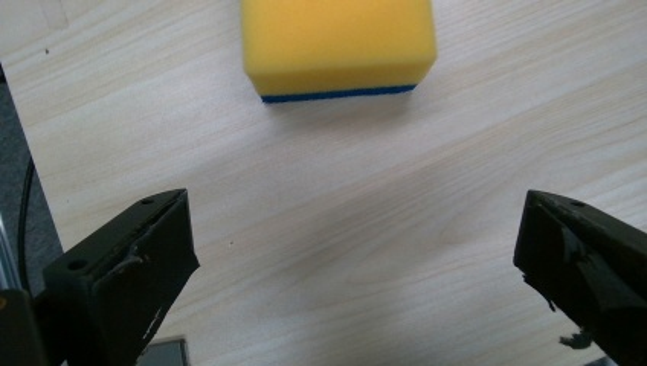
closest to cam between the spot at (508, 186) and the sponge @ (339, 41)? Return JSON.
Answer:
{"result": "sponge @ (339, 41)"}
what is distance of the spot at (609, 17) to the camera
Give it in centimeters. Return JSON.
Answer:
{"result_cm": 14.9}
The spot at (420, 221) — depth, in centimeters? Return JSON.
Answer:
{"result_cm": 14.4}
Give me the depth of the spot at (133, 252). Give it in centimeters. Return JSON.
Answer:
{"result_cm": 6.5}
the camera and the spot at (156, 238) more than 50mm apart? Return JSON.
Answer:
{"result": true}
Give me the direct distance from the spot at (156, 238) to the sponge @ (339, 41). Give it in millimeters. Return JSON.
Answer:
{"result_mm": 85}
